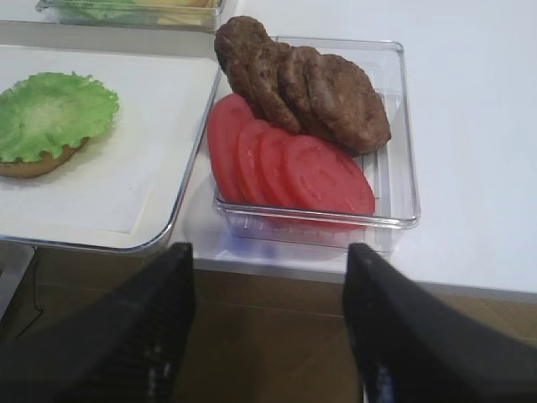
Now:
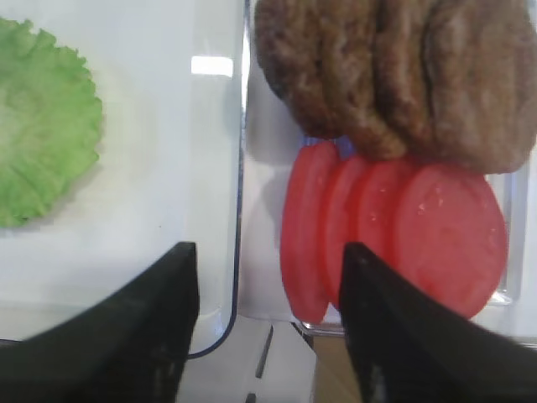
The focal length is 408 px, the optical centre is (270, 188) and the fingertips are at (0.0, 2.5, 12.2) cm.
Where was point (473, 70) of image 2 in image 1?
[331, 80]
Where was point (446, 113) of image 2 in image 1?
[315, 91]
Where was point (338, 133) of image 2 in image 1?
[257, 104]
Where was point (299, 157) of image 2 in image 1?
[221, 100]
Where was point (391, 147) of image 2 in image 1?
[288, 115]
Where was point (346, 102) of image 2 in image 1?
[259, 76]
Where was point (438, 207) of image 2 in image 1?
[318, 159]
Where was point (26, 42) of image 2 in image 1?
[84, 83]
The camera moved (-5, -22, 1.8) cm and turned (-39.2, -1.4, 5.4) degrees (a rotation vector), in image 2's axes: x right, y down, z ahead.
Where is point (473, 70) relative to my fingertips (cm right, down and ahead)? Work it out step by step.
Same point in image 1: (331, 80)
Lens distortion: small
Corrected for the turn = (331, 80) rotated by (39.2, 1.4, -5.4) degrees = (348, -389)
Shift in y = -389 - 70 = -459 px
Pixels from centre = -389 - 188 = -577 px
Depth = (focal length · move down - pixels from centre · move ahead) / shift = (408 · (-22) - (-577) · 1.8) / (-459) = (-8976 - (-1038.6)) / (-459) = -7937.4 / (-459) = 17.3 cm
Right of the camera = (x - centre x) · depth / focal length = (473 - 270) · 17.3 / 408 = 8.6 cm
Down from the camera = (y - centre y) · depth / focal length = (70 - 188) · 17.3 / 408 = -5.0 cm
From the fingertips = (right, down, depth) - fingertips = (8.6, -5.0, 17.3) - (0.0, 2.5, 12.2) = (8.6, -7.5, 5.1) cm
Would the fingertips close on that exact spot? no
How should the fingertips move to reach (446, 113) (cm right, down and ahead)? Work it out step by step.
Same point in image 1: (315, 91)
Lens distortion: small
Corrected for the turn = (315, 91) rotated by (39.2, 1.4, -5.4) degrees = (322, -355)
Shift in y = -355 - 113 = -468 px
Pixels from centre = -355 - 188 = -543 px
Depth = (focal length · move down - pixels from centre · move ahead) / shift = (408 · (-22) - (-543) · 1.8) / (-468) = (-8976 - (-977.4)) / (-468) = -7998.6 / (-468) = 17.1 cm
Right of the camera = (x - centre x) · depth / focal length = (446 - 270) · 17.1 / 408 = 7.4 cm
Down from the camera = (y - centre y) · depth / focal length = (113 - 188) · 17.1 / 408 = -3.1 cm
From the fingertips = (right, down, depth) - fingertips = (7.4, -3.1, 17.1) - (0.0, 2.5, 12.2) = (7.4, -5.6, 4.9) cm
Would the fingertips close on that exact spot? no
